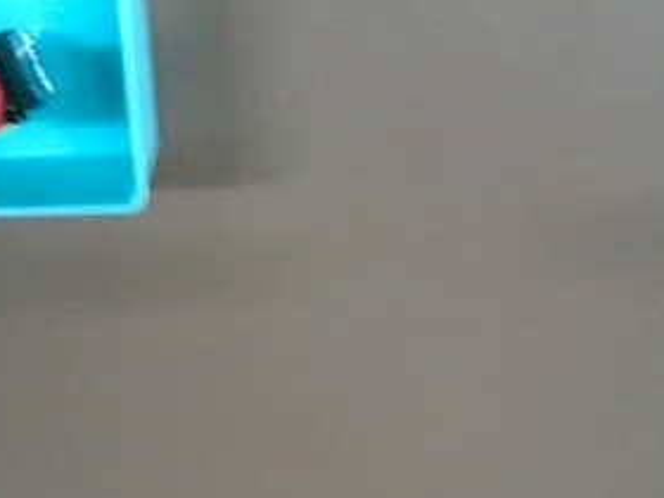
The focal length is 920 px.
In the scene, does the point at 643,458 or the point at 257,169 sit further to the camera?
the point at 643,458

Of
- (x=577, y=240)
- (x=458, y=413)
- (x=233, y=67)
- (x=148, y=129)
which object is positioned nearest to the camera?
(x=148, y=129)

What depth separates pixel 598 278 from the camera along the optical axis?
469 mm

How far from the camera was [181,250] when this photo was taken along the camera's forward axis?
463 mm

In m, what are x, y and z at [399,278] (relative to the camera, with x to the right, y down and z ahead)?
(0.033, 0.015, 0.469)

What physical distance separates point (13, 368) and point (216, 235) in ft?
0.444

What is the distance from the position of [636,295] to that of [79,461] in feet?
1.013

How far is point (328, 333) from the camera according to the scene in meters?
0.478

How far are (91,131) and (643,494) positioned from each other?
35.1cm

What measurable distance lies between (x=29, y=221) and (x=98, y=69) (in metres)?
0.087

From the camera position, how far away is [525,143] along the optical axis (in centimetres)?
44.7

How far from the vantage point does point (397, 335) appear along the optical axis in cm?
47.9

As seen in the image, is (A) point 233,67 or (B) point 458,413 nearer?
(A) point 233,67

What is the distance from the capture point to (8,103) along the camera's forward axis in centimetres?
38.2

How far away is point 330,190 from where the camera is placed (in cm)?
45.3

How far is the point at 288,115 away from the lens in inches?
17.38

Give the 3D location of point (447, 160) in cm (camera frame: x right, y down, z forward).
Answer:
(5.5, -4.3, 44.9)

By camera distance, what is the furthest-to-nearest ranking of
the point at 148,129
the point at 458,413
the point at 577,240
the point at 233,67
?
the point at 458,413 > the point at 577,240 > the point at 233,67 > the point at 148,129

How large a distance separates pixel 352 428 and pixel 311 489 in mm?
44

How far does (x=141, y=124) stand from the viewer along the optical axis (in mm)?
376

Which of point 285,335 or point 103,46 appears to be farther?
point 285,335

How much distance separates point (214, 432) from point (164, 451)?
0.100 feet

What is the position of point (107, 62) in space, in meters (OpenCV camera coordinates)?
(-0.107, -0.089, 0.431)
